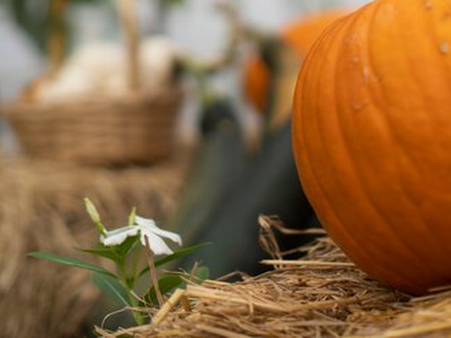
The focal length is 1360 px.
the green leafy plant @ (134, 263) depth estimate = 850 millimeters
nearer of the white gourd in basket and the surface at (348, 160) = The surface at (348, 160)
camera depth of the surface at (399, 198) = 832 millimeters
